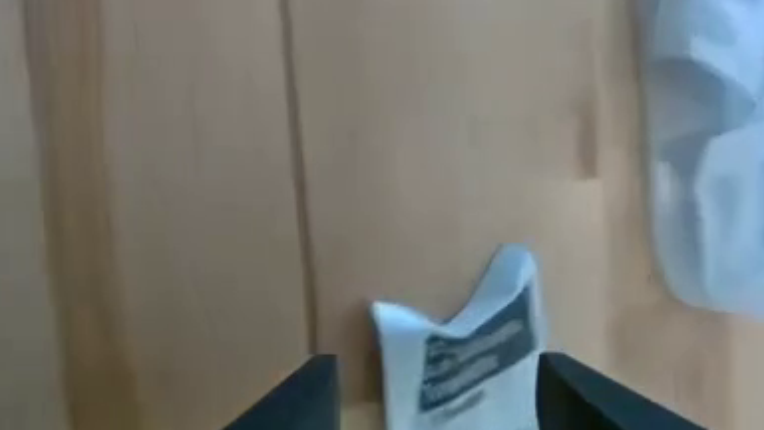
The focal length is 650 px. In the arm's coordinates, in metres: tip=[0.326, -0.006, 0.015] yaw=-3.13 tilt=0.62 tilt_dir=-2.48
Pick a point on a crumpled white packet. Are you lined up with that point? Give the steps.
Crumpled white packet: at (458, 393)
Going straight down, the gripper lands at: (375, 368)
Offset right in the picture ≈ 0.021 m
Offset up in the picture ≈ -0.007 m
Picture right, in the arm's axes = (cos(yaw), sin(yaw)) = (cos(-3.13), sin(-3.13)) = (-1.000, -0.012)
Picture up, in the arm's axes = (-sin(yaw), cos(yaw)) = (0.012, -1.000)
Move = offset right * picture right + offset up * picture up = 0.021 * (-1.000, -0.012) + (-0.007) * (0.012, -1.000) = (-0.021, 0.007) m
New position = tip + move = (0.326, -0.006) + (-0.021, 0.007) = (0.305, 0.001) m
Distance to move = sqrt((-0.021)^2 + 0.007^2) = 0.022 m
Lined up (within 0.02 m)? 0.022 >= 0.02, so no
